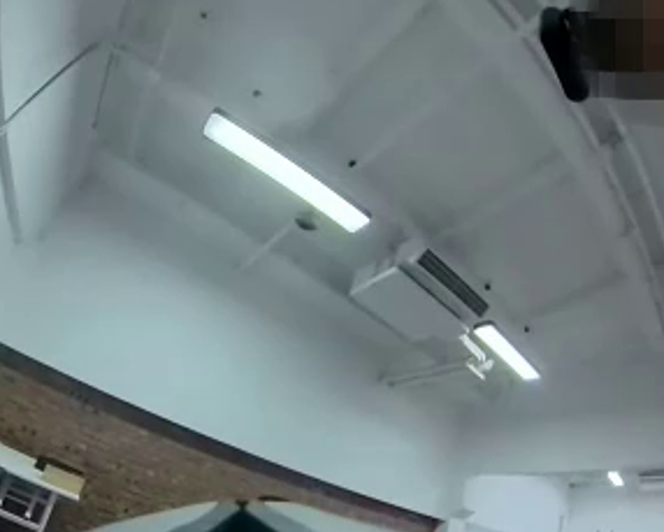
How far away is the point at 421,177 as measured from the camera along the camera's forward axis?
2565 mm

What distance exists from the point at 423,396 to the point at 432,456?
2.381 feet

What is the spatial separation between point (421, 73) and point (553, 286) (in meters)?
2.159

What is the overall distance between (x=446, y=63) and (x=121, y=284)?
2.608 meters

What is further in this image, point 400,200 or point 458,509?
point 458,509

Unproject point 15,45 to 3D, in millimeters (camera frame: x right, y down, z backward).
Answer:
(-1101, -918, -919)

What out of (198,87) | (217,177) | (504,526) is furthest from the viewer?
(504,526)

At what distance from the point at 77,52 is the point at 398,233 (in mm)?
2385

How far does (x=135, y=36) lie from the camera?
5.861 feet

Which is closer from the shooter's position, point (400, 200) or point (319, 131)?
point (319, 131)

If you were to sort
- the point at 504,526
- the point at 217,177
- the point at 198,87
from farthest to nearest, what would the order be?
1. the point at 504,526
2. the point at 217,177
3. the point at 198,87

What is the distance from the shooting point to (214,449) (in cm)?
241.7

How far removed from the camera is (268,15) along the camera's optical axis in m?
1.865

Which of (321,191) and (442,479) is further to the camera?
(442,479)

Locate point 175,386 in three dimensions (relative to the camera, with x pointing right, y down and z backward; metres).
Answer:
(-1.144, 0.887, -2.327)

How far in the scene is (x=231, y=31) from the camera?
192.9 cm

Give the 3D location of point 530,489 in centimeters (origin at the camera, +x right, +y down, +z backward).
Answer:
(271.0, 267.4, -390.7)

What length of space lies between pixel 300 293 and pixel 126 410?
1878 mm

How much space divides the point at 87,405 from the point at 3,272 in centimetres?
114.6

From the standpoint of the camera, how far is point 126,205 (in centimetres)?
265.0

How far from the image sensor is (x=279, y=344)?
120.85 inches

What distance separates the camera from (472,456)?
13.156ft

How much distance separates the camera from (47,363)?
5.906 feet
